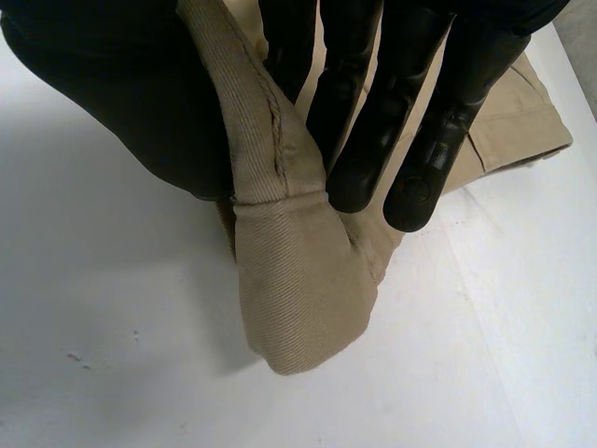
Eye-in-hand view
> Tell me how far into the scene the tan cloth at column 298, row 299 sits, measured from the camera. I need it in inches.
About 4.0 inches.
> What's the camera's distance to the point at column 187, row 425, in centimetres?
Roughly 11.6 centimetres.
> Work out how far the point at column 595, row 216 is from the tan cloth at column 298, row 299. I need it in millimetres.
468 millimetres
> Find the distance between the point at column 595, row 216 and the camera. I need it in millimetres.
Maybe 417 millimetres.
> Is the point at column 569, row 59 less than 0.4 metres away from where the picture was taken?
no
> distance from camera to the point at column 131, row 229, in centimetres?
12.4 centimetres.
